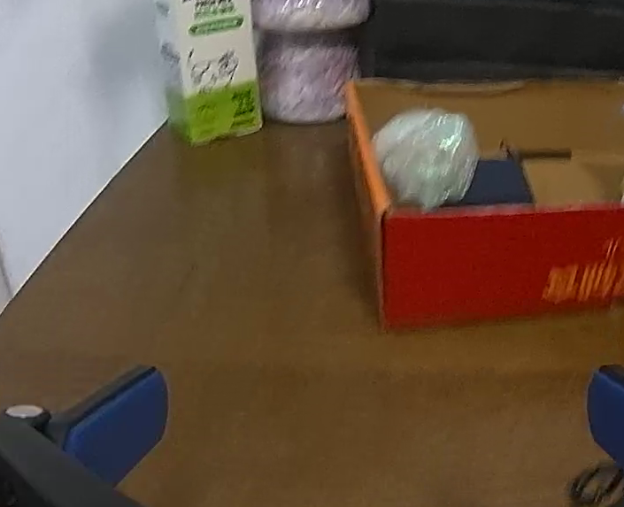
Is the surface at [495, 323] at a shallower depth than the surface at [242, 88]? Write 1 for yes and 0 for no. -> 1
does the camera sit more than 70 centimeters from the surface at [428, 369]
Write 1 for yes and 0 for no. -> 0
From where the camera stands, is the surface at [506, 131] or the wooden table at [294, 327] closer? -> the wooden table at [294, 327]
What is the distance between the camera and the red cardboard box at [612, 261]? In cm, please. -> roughly 33.0 centimeters
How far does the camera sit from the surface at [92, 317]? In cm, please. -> roughly 37.9 centimeters
